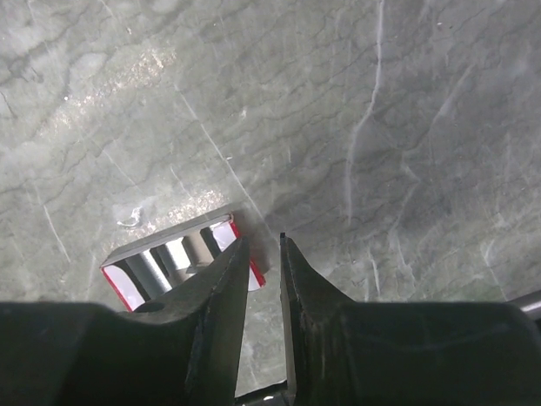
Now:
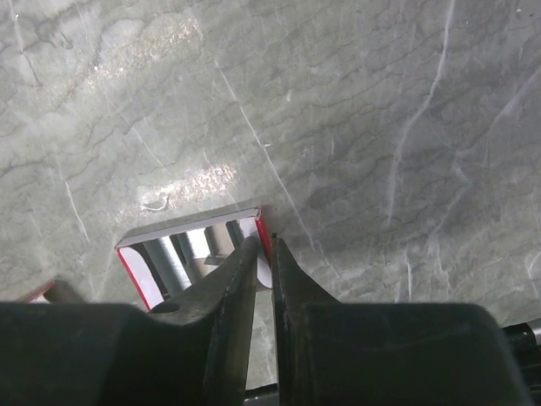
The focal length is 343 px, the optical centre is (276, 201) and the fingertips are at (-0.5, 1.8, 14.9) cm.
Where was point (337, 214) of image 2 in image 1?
[301, 218]
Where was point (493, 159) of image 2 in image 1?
[437, 156]
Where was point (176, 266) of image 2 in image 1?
[160, 279]
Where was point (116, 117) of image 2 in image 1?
[87, 141]
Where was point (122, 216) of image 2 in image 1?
[99, 234]
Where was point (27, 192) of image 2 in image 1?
[7, 218]
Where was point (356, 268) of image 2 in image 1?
[324, 269]
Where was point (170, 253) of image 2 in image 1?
[152, 267]
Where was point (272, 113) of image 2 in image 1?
[231, 128]
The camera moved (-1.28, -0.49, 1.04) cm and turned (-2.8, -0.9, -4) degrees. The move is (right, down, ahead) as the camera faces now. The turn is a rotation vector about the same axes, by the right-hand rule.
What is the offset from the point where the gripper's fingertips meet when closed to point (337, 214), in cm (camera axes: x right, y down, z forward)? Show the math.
Match in image 1: (301, 218)
Lens distortion: small
Without the rotation = (301, 218) rotated by (2.8, 0.9, 4) degrees = (306, 203)
Parallax in x = 306 - 337 = -31 px
Pixels from centre = 306 - 276 = 30 px
Depth = (focal length * move right - pixels from centre * move ahead) / parallax = (343 * (-1.28) - 30 * 1.04) / (-31) = (-439.04 - 31.2) / (-31) = -470.24 / (-31) = 15.2 cm
Right of the camera = (x - centre x) * depth / focal length = (337 - 276) * 15.2 / 343 = 2.7 cm
Down from the camera = (y - centre y) * depth / focal length = (214 - 201) * 15.2 / 343 = 0.6 cm
From the fingertips = (right, down, depth) - fingertips = (2.7, 0.6, 15.2) - (-0.5, 1.8, 14.9) = (3.2, -1.2, 0.3) cm
Is that point where the fingertips would close? maybe
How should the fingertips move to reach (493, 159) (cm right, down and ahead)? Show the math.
Match in image 1: (437, 156)
Lens distortion: small
Without the rotation = (437, 156) rotated by (2.8, 0.9, 4) degrees = (448, 150)
Parallax in x = 448 - 493 = -45 px
Pixels from centre = 448 - 276 = 172 px
Depth = (focal length * move right - pixels from centre * move ahead) / parallax = (343 * (-1.28) - 172 * 1.04) / (-45) = (-439.04 - 178.88) / (-45) = -617.92 / (-45) = 13.7 cm
Right of the camera = (x - centre x) * depth / focal length = (493 - 276) * 13.7 / 343 = 8.7 cm
Down from the camera = (y - centre y) * depth / focal length = (159 - 201) * 13.7 / 343 = -1.7 cm
From the fingertips = (right, down, depth) - fingertips = (8.7, -1.7, 13.7) - (-0.5, 1.8, 14.9) = (9.2, -3.5, -1.2) cm
Is that point where the fingertips would close? no
